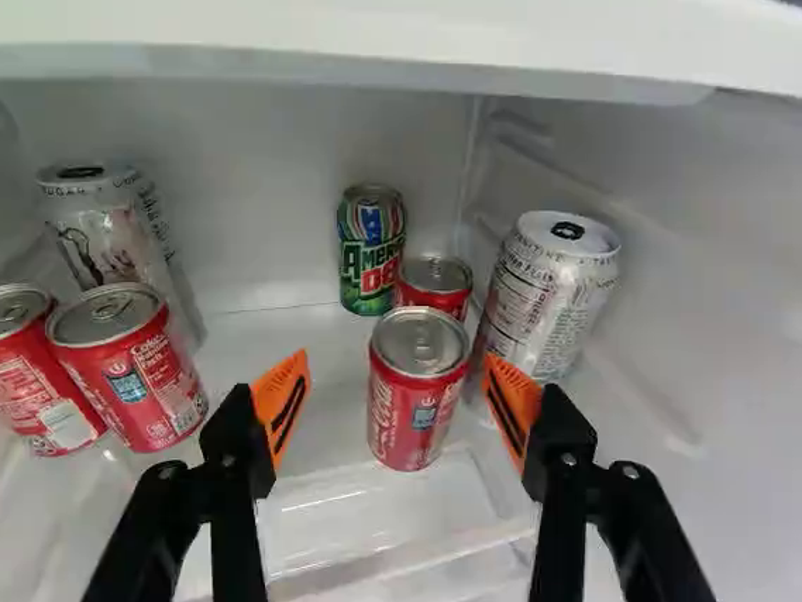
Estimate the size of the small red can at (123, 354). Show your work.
True size ≈ 10.8 cm
Edge pixels: (93, 290), (166, 446)
Apparent size = sqrt((166 - 93)^2 + (446 - 290)^2) = 172 px
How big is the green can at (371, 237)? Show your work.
True size ≈ 12.7 cm
Edge pixels: (371, 183), (371, 315)
Apparent size = 315 - 183 = 132 px
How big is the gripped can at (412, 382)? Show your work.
True size ≈ 10.8 cm
Edge pixels: (397, 468), (427, 307)
Apparent size = sqrt((427 - 397)^2 + (468 - 307)^2) = 164 px
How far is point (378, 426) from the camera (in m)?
0.21
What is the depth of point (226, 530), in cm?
9.5
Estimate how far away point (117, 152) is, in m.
0.26
